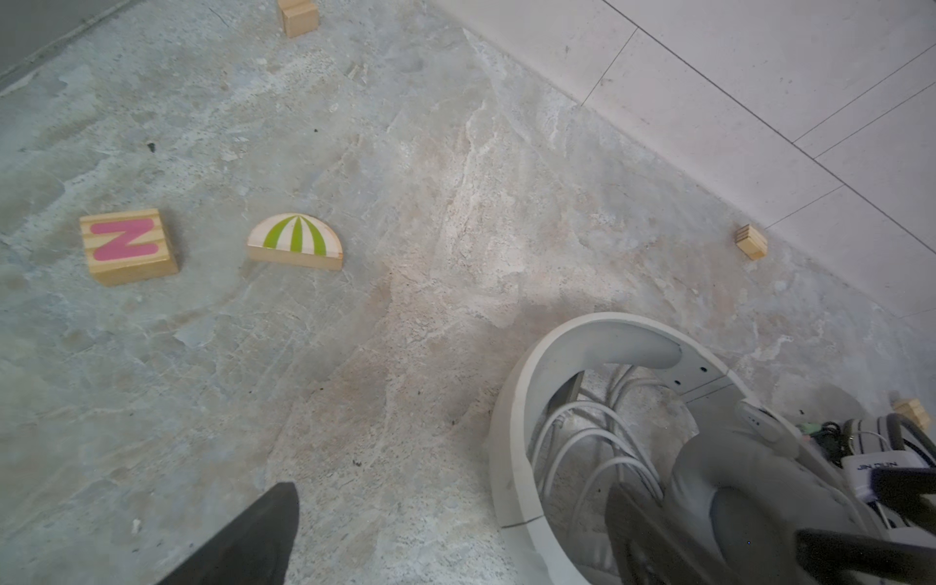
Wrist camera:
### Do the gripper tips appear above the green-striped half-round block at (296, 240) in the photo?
no

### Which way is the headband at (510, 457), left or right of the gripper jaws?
right

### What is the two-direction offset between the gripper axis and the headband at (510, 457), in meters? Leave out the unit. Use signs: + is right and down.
[0.028, 0.036]

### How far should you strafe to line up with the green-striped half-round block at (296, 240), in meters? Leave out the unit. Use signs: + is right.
-0.087

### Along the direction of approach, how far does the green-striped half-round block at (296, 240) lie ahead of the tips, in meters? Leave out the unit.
0.125

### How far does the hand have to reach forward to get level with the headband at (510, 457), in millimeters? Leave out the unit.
45

